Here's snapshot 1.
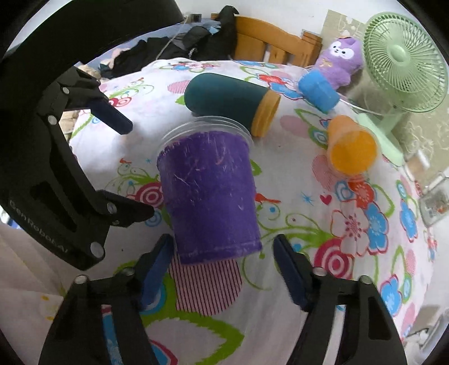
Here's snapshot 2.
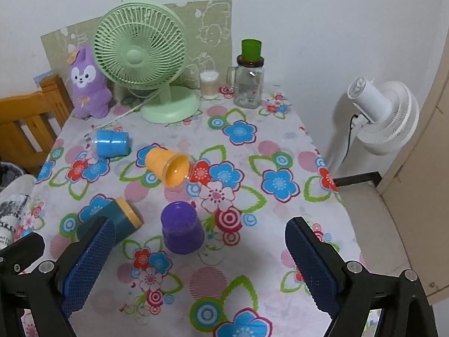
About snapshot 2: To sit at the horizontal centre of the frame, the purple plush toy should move right.
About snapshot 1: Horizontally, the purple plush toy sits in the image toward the right.
